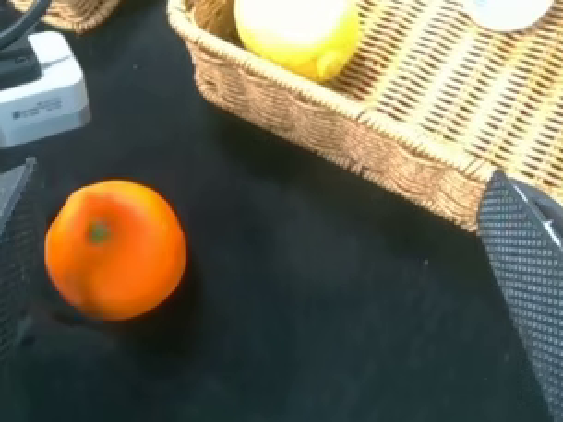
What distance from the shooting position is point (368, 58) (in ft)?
1.239

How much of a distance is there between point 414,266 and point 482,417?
0.261 ft

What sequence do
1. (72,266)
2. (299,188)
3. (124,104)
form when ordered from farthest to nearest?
(124,104)
(299,188)
(72,266)

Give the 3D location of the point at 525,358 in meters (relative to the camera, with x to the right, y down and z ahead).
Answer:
(0.115, 0.070, 0.298)

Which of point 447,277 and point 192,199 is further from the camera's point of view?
point 192,199

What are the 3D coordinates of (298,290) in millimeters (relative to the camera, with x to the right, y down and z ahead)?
(8, 43, 327)

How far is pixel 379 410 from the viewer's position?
29.7 cm

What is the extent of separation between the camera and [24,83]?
0.735ft

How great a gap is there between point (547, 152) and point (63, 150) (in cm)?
28.9

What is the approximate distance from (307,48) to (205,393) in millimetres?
192

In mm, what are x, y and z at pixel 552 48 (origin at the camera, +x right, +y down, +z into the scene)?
(156, -94, 366)

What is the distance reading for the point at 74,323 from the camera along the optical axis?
1.095ft

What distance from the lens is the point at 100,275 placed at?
292mm

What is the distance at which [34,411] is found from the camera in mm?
316

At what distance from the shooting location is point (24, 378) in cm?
32.4

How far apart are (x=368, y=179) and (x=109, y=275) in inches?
6.06

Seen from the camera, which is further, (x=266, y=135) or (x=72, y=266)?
(x=266, y=135)

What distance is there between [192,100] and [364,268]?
0.508 ft

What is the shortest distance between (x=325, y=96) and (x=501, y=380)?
159 mm

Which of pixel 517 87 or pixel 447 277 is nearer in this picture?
pixel 447 277

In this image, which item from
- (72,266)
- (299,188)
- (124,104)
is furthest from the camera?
(124,104)

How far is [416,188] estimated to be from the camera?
0.326 m

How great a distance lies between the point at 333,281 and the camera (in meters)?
0.327
